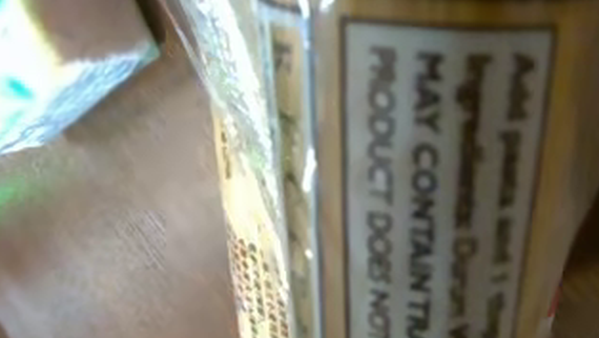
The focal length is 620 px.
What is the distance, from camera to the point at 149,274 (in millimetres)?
196

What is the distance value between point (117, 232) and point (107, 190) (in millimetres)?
14

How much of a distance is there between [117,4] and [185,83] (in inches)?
0.86

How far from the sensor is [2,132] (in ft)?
0.53

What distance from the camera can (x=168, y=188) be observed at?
17.0 centimetres

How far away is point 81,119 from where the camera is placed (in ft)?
0.62

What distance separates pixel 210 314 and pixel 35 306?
0.413ft

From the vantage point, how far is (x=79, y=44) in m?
0.14

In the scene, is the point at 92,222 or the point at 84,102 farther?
the point at 92,222

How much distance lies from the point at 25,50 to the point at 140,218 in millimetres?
61

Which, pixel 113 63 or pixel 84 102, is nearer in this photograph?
pixel 113 63

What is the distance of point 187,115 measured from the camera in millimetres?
152

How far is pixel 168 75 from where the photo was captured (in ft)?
0.50

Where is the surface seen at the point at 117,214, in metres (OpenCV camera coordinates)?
(-0.053, 0.014, 0.196)

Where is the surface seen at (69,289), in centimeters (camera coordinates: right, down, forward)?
(-8.2, 4.4, 24.2)

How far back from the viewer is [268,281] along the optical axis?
0.11m

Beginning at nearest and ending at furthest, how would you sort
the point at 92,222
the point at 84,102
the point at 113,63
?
1. the point at 113,63
2. the point at 84,102
3. the point at 92,222

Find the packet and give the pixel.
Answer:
[430,128]
